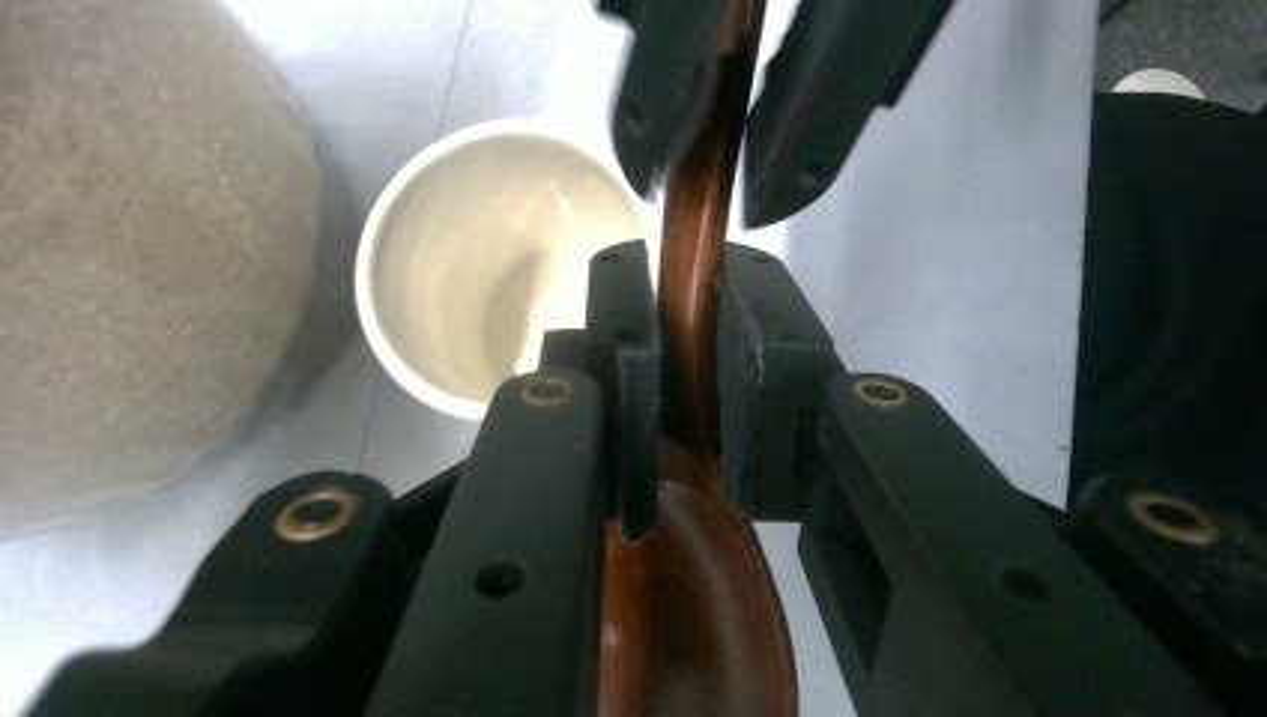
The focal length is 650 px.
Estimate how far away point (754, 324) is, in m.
0.075
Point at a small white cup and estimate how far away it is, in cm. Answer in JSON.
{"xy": [509, 201], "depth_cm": 15.2}
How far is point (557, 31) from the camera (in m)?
0.216
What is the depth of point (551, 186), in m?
0.150
